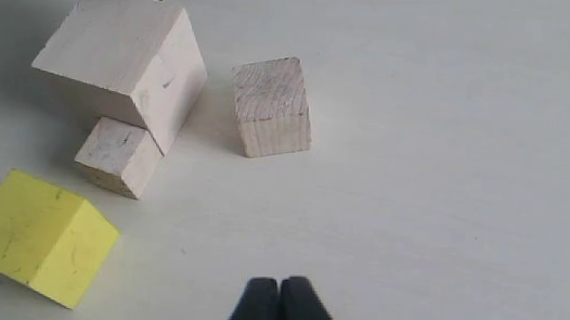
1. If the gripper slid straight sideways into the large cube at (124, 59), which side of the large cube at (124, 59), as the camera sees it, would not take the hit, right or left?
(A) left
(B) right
A
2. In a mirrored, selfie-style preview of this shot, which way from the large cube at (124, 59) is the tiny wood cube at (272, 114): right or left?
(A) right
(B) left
B
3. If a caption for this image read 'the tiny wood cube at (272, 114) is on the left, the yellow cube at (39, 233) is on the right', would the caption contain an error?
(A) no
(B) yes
B
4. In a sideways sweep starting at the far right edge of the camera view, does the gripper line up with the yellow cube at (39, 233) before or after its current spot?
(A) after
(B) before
A
